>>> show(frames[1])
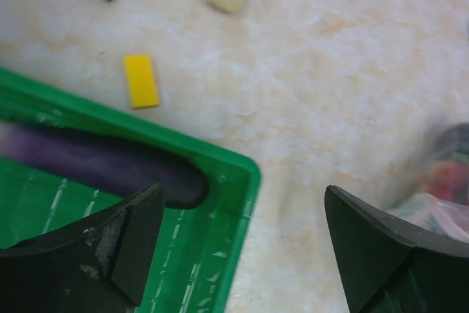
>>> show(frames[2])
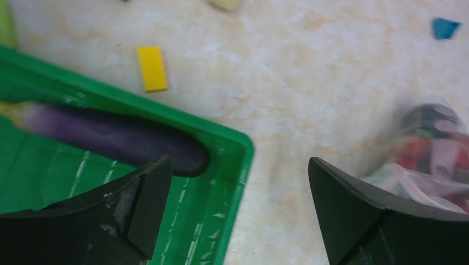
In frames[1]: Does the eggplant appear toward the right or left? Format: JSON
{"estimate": "left"}
